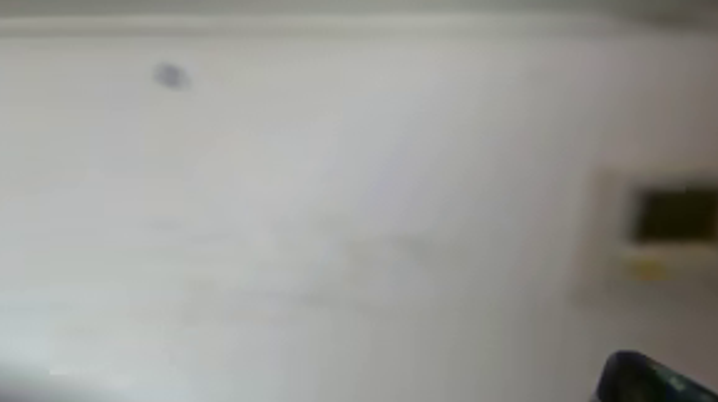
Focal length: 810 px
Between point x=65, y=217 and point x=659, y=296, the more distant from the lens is point x=659, y=296.
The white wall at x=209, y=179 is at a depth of 63.0 centimeters.
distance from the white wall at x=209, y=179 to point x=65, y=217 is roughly 12.0 centimeters
